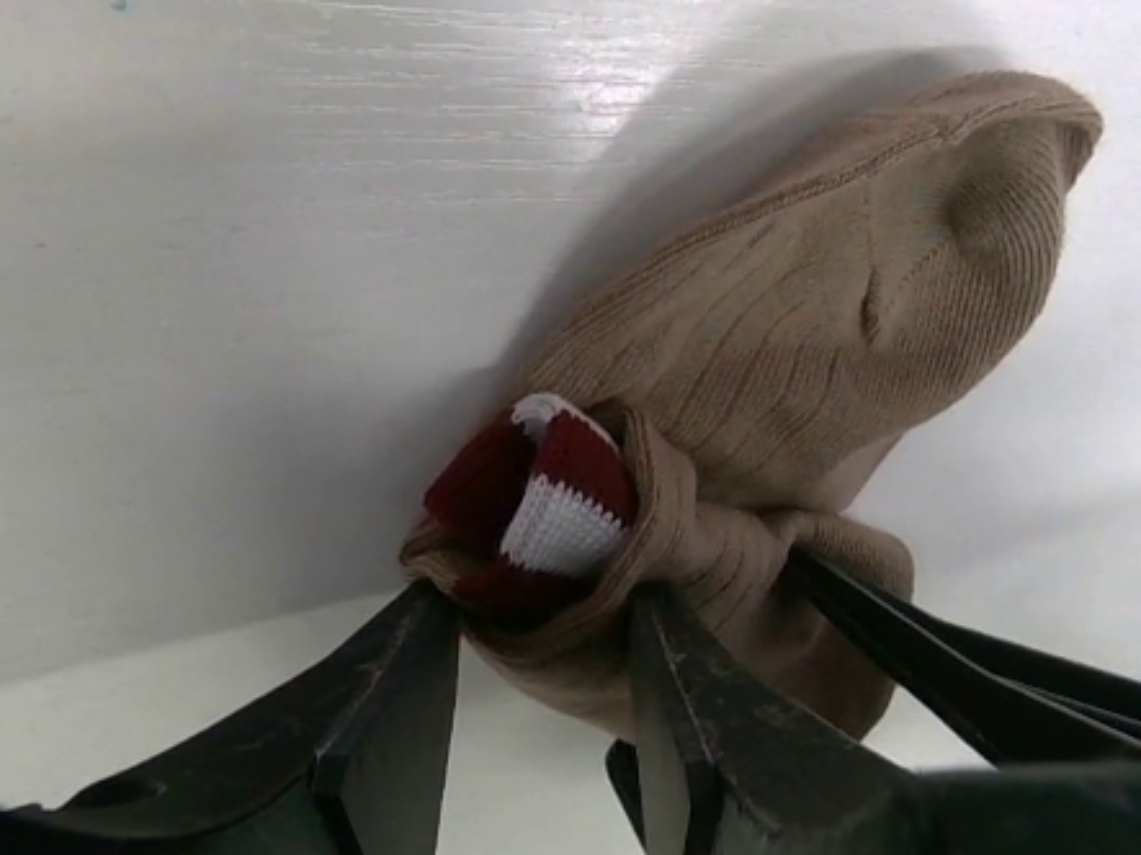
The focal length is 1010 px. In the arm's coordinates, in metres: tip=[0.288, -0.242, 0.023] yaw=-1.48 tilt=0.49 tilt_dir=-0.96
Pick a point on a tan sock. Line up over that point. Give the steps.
Tan sock: at (825, 315)
Spot straight below the gripper: (539, 595)
Gap right in the image ≈ 0.048 m
Gap up in the image ≈ 0.034 m
Image right, in the arm's axes = (cos(yaw), sin(yaw)) = (cos(-1.48), sin(-1.48)) = (0.091, -0.996)
Image up, in the arm's axes = (-sin(yaw), cos(yaw)) = (0.996, 0.091)
Move = gap right × image right + gap up × image up = 0.048 × (0.091, -0.996) + 0.034 × (0.996, 0.091) = (0.038, -0.045) m
New position = tip + move = (0.288, -0.242) + (0.038, -0.045) = (0.326, -0.287) m
Distance to move = √(0.038² + (-0.045)²) = 0.059 m
Already lined up (within 0.02 m)? 0.059 ≥ 0.02, so no
